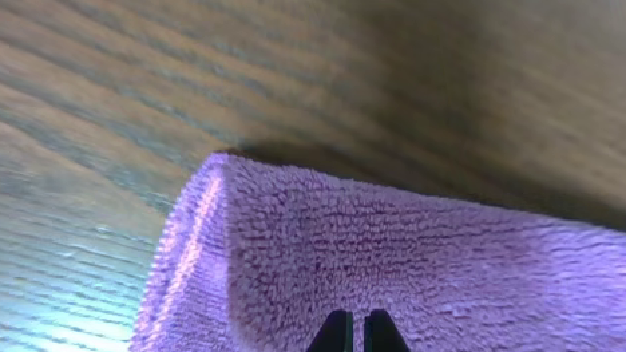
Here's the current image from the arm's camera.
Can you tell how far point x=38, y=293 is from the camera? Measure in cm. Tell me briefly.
The image puts point x=38, y=293 at a depth of 14.6 centimeters.

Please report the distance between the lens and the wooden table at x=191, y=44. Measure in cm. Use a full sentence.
The z-distance from the camera to the wooden table at x=191, y=44 is 15.8 centimeters.

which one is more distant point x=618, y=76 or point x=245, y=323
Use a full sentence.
Of the two, point x=618, y=76 and point x=245, y=323, the farther is point x=618, y=76.

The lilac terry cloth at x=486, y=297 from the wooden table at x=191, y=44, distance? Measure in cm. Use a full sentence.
The distance separating the lilac terry cloth at x=486, y=297 and the wooden table at x=191, y=44 is roughly 13.9 centimeters.

